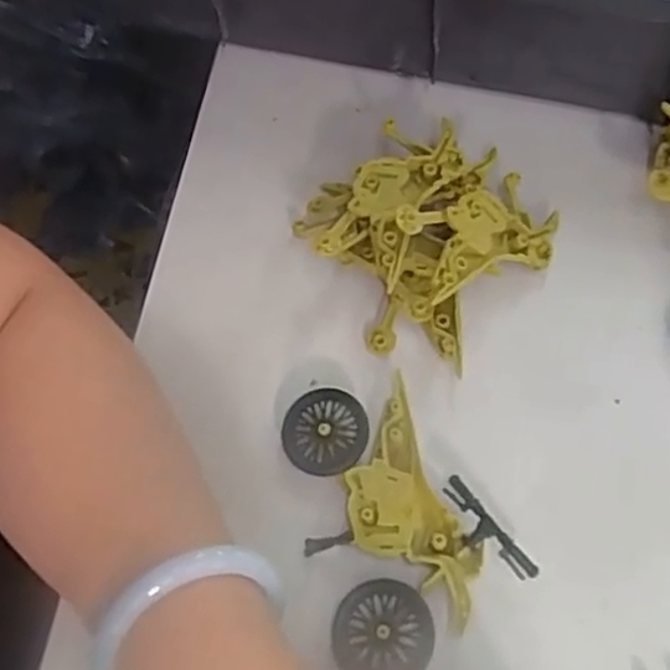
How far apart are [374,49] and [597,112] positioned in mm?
131

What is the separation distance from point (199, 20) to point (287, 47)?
0.055 m

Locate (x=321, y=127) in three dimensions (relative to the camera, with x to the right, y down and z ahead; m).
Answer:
(-0.007, -0.118, 0.429)

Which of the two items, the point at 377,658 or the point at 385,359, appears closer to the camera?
the point at 377,658

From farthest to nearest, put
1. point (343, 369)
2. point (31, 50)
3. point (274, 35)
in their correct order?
1. point (31, 50)
2. point (274, 35)
3. point (343, 369)

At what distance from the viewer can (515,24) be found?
1.210 feet

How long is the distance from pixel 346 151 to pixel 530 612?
243mm

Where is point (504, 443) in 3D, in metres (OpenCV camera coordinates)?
(0.075, 0.047, 0.353)

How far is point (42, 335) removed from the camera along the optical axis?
0.311 m

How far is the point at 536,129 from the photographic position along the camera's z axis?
0.429 metres

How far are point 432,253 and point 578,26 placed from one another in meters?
0.131

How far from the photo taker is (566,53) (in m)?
0.382

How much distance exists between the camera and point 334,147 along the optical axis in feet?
1.389

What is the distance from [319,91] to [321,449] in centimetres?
21.1

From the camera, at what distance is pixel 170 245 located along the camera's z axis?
1.319 ft

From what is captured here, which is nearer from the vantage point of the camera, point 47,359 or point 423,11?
point 47,359

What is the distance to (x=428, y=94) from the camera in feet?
1.441

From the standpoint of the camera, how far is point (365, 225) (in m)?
0.369

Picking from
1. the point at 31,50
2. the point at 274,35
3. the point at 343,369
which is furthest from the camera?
the point at 31,50

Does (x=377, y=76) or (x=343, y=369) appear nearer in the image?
(x=343, y=369)

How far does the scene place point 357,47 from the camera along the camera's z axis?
1.399ft

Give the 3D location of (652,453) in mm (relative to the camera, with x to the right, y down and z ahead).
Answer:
(140, 51, 349)

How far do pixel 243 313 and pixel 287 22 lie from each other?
0.169 metres
